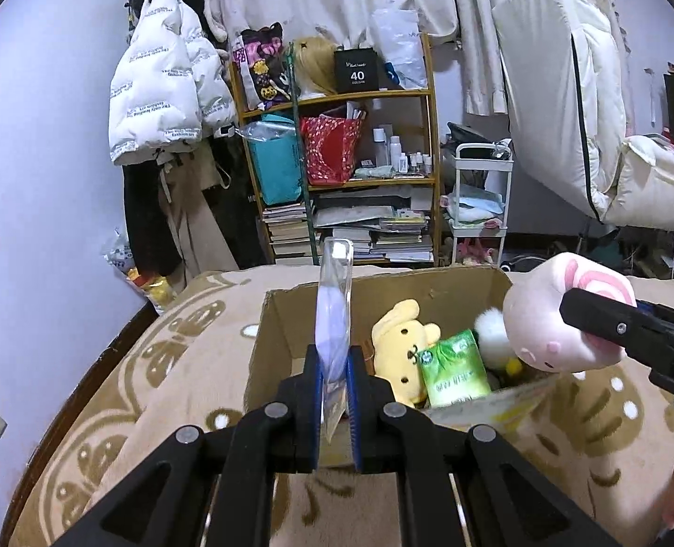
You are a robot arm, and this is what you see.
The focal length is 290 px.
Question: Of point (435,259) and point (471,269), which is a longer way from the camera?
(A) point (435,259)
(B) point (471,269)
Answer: A

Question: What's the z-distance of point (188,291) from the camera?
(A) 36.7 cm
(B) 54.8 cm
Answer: B

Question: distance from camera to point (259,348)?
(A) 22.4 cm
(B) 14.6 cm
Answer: A

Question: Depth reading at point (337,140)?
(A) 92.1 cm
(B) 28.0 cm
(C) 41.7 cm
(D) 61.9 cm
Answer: A

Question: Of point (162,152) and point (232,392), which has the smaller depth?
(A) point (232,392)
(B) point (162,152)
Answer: A

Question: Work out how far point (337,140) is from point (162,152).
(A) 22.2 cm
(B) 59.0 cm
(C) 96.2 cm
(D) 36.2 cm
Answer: B

